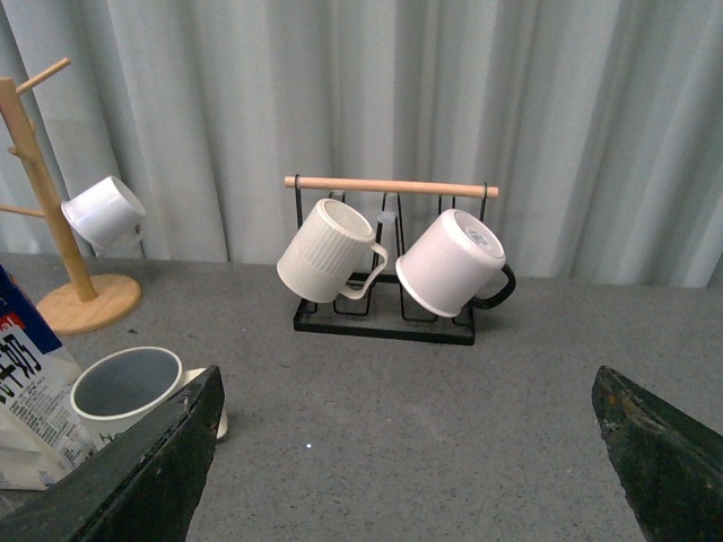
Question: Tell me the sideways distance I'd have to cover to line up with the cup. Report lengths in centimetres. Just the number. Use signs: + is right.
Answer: -21.4

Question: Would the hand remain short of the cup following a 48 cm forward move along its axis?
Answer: no

